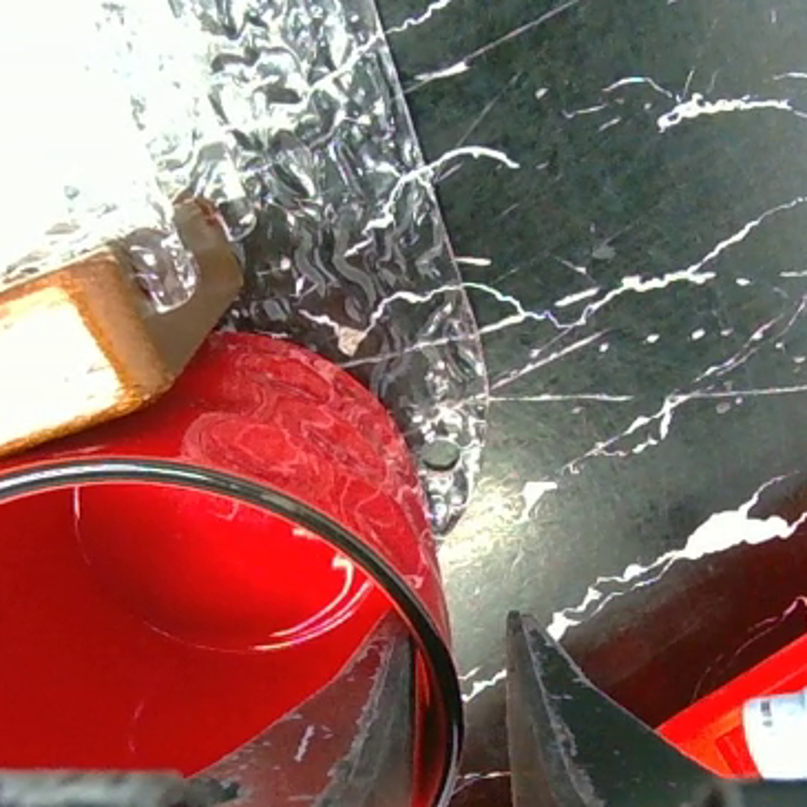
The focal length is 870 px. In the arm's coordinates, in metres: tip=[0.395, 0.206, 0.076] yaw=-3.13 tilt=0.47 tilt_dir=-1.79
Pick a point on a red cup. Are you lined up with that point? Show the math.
Red cup: at (144, 584)
Spot straight below the gripper: (437, 494)
Error right in the image ~ -0.066 m
Error up in the image ~ -0.011 m
Image right, in the arm's axes = (cos(yaw), sin(yaw)) = (cos(-3.13), sin(-3.13)) = (-1.000, -0.012)
Image up, in the arm's axes = (-sin(yaw), cos(yaw)) = (0.012, -1.000)
Move = error right * image right + error up * image up = -0.066 * (-1.000, -0.012) + (-0.011) * (0.012, -1.000) = (0.066, 0.012) m
Target = tip + move = (0.395, 0.206) + (0.066, 0.012) = (0.461, 0.218) m
Length of the move = sqrt(0.066**2 + 0.012**2) = 0.067 m
Lined up (within 0.02 m)? 0.067 >= 0.02, so no
